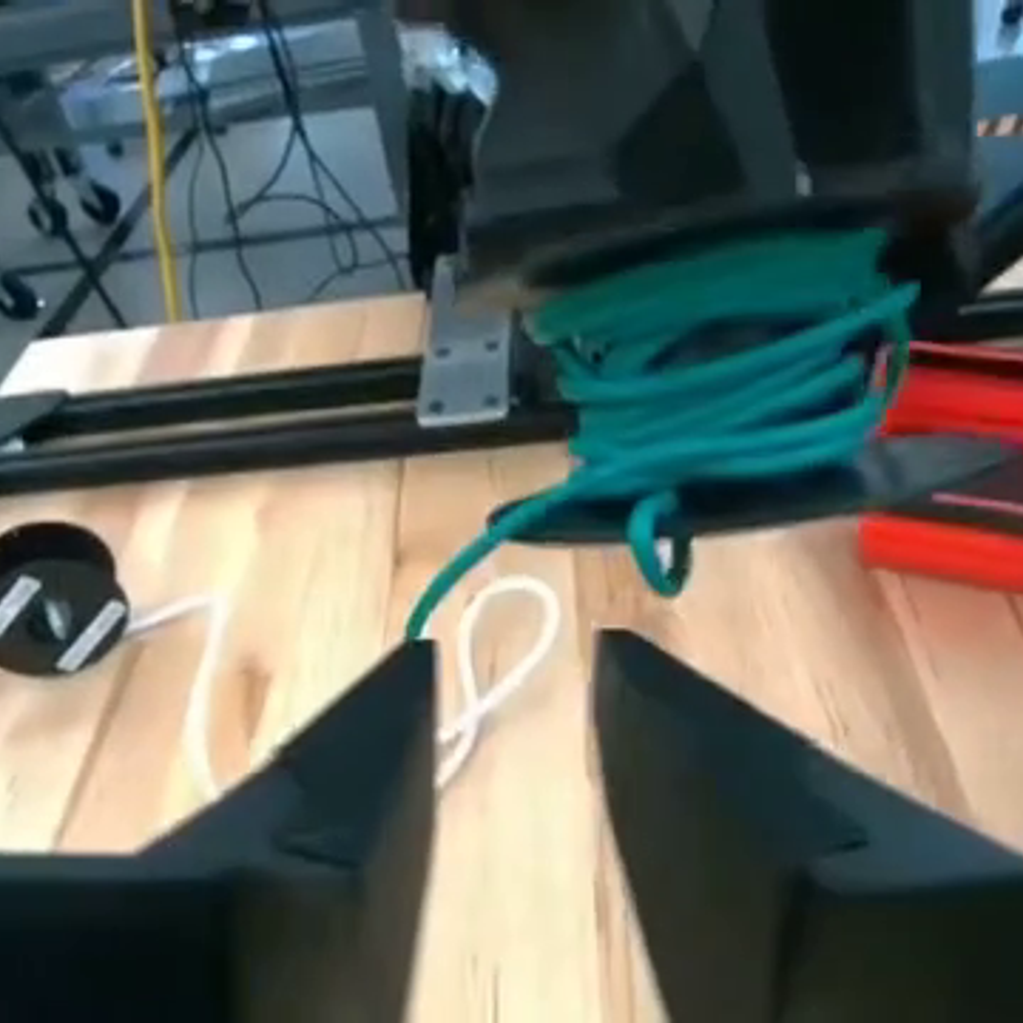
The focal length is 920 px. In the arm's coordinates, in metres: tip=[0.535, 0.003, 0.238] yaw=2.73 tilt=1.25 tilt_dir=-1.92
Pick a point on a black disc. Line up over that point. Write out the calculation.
Black disc: pixel (55, 603)
Where the gripper would land: below the image
Gap right in the image: about -0.219 m
Gap up in the image: about 0.229 m
Image right, in the arm's axes = (cos(yaw), sin(yaw)) = (cos(2.73), sin(2.73)) = (-0.916, 0.400)
Image up, in the arm's axes = (-sin(yaw), cos(yaw)) = (-0.400, -0.916)
Move = gap right * image right + gap up * image up = -0.219 * (-0.916, 0.400) + 0.229 * (-0.400, -0.916) = (0.109, -0.297) m
Goal = tip + move = (0.535, 0.003) + (0.109, -0.297) = (0.644, -0.294) m
Length of the move = sqrt(0.109^2 + (-0.297)^2) = 0.316 m
Lined up already (within 0.02 m)? 0.316 >= 0.02, so no
